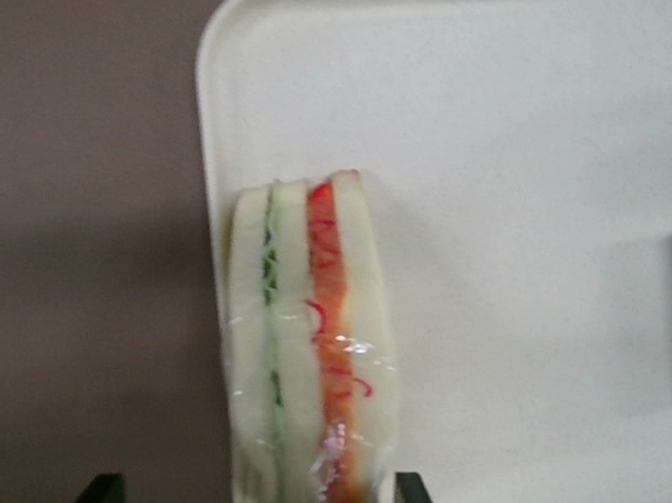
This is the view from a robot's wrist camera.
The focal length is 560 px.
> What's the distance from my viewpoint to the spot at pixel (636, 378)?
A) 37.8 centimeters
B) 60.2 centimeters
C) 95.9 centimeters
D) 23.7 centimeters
D)
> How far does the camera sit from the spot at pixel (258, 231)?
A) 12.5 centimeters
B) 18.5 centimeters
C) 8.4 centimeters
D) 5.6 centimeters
B)
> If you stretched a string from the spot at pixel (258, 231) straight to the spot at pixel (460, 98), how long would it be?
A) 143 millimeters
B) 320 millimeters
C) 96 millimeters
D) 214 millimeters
C)
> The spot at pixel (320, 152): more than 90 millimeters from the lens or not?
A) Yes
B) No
A)
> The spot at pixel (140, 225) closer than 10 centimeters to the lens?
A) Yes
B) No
B)
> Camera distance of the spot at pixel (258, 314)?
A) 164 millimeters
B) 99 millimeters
A)
